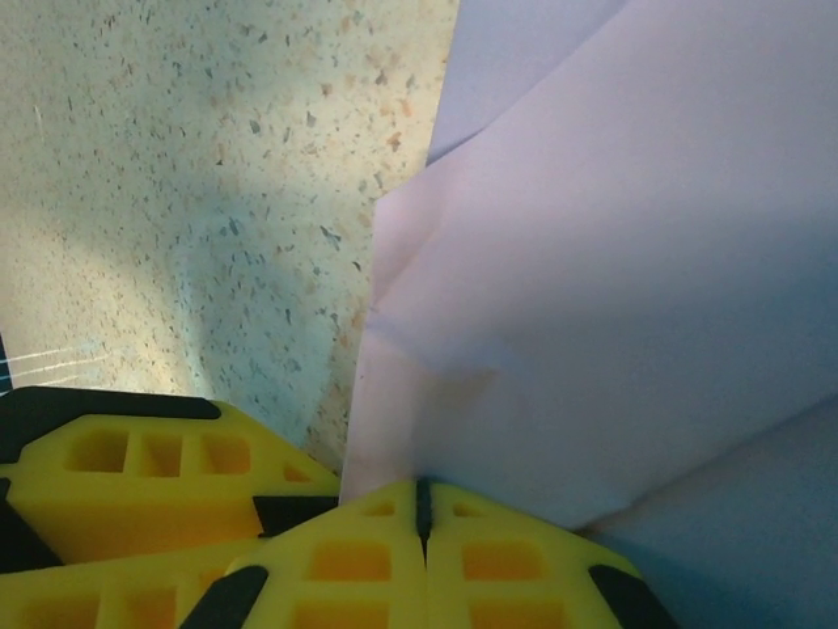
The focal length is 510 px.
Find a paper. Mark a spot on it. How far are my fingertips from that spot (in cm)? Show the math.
Where the fingertips would meet: at (428, 510), depth ≈ 9.3 cm
Paper: at (604, 307), depth ≈ 6.4 cm
Ahead = object depth − fingertip depth = 6.4 − 9.3 = -2.9 cm
Right of the fingertips ≈ 2.1 cm
Down from the fingertips ≈ -3.6 cm
Straight-line distance = √(ahead² + right² + down²) = √((-2.9)² + 2.1² + (-3.6)²) = 5.1 cm
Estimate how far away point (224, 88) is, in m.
0.12
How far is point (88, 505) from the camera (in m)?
0.09
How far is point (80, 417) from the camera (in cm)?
10.0
